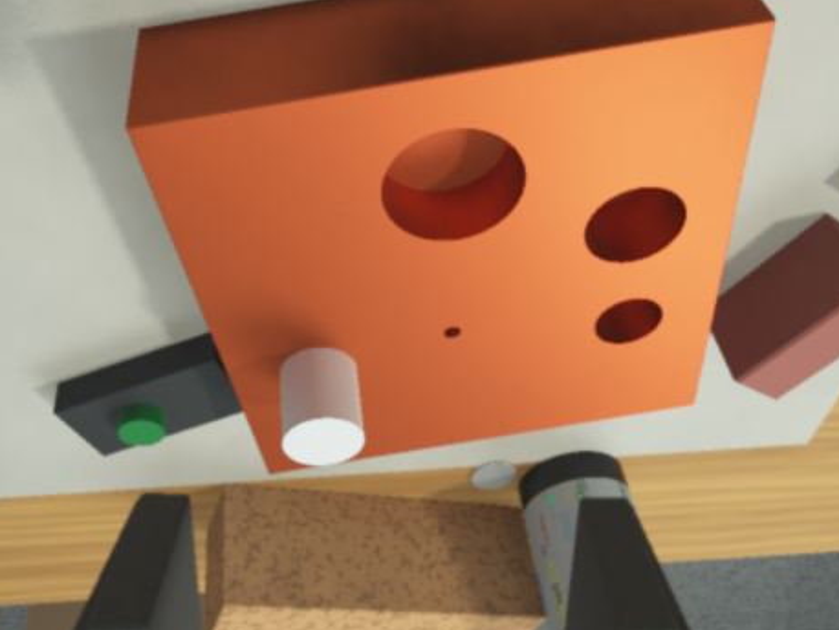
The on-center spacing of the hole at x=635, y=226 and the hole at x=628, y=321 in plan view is 1.7 inches.
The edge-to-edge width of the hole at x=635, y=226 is 1.2 inches.
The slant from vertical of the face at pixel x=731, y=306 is 0 degrees.
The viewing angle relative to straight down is 49 degrees.
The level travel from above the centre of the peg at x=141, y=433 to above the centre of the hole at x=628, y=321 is 7.2 inches.
